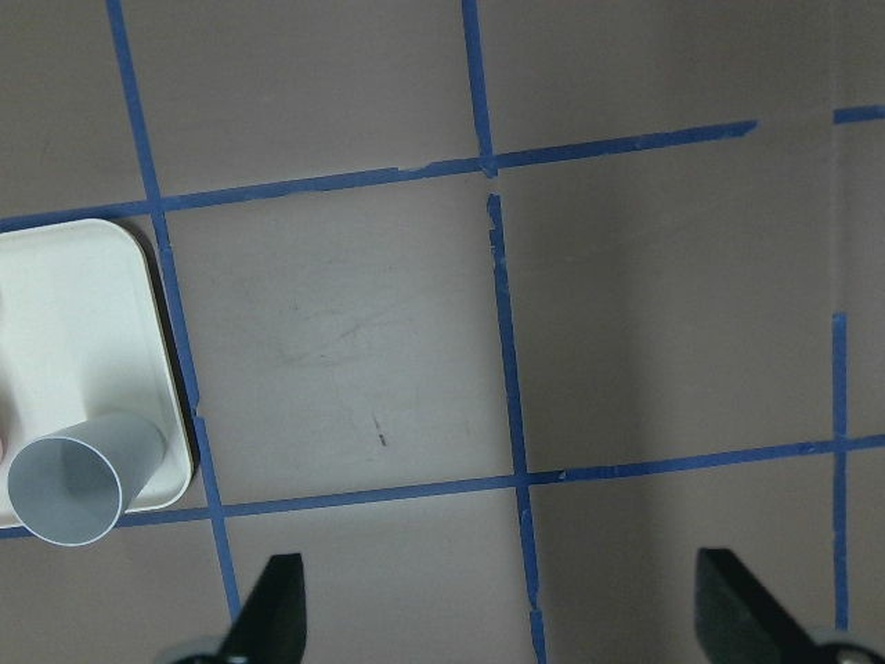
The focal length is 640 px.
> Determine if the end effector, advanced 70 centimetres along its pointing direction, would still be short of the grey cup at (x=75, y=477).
Nope.
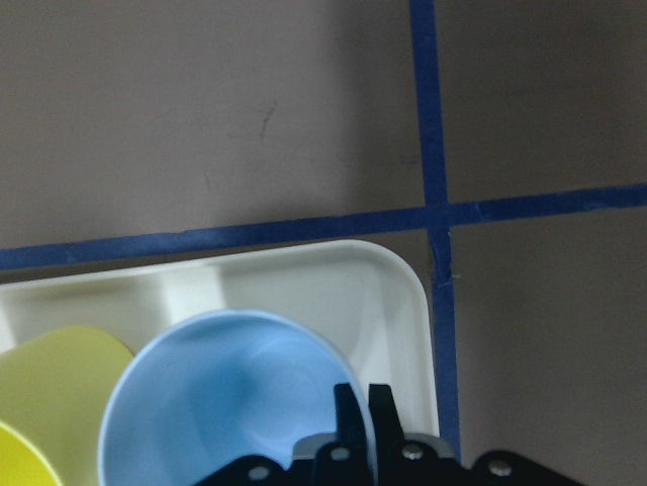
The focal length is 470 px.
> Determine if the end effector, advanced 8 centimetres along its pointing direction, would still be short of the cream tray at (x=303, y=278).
Nope.
